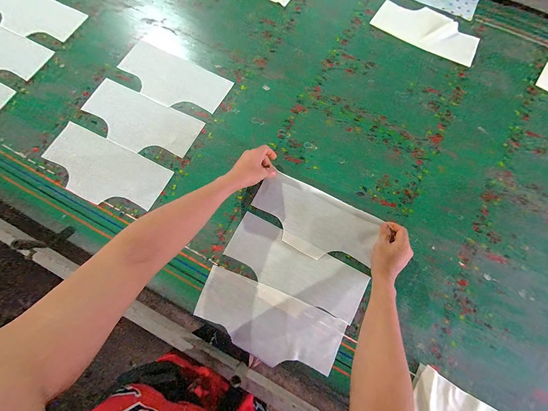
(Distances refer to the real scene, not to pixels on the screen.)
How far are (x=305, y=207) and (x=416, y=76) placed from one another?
1.647 feet

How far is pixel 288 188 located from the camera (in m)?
0.580

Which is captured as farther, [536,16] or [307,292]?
[536,16]

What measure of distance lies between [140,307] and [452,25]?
112.4cm

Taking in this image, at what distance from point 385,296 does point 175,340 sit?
1.412 feet

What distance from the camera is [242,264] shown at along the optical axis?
55.0cm

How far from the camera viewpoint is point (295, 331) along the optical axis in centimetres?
50.7

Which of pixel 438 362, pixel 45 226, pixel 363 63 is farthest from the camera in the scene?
pixel 363 63

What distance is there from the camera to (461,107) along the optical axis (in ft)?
2.160

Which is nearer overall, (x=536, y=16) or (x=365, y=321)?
(x=365, y=321)

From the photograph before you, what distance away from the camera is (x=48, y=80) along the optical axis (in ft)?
2.276

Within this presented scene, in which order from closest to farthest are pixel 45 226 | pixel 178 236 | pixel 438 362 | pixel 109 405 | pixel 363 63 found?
pixel 109 405 < pixel 178 236 < pixel 438 362 < pixel 45 226 < pixel 363 63

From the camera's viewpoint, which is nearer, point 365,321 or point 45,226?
point 365,321

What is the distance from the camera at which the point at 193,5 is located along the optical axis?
2.512 ft

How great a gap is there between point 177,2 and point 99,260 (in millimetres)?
840

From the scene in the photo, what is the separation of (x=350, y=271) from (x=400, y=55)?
2.077 feet

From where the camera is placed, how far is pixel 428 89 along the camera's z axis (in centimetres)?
67.4

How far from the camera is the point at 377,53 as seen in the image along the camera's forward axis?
2.322ft

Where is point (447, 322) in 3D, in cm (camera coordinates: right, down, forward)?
(36.6, 24.6, 51.6)

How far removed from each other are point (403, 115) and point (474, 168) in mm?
218

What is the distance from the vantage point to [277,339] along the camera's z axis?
19.99 inches

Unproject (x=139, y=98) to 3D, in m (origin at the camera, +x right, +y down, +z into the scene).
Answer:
(-0.373, -0.299, 0.682)

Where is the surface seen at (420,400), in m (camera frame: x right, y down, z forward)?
(0.278, 0.372, 0.467)
